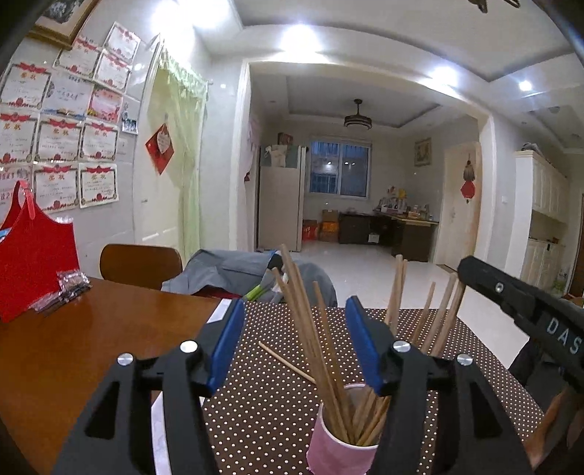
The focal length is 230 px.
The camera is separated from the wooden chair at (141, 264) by 71 centimetres.
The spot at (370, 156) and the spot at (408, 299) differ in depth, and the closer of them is the spot at (408, 299).
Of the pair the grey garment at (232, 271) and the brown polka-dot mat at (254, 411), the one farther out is the grey garment.
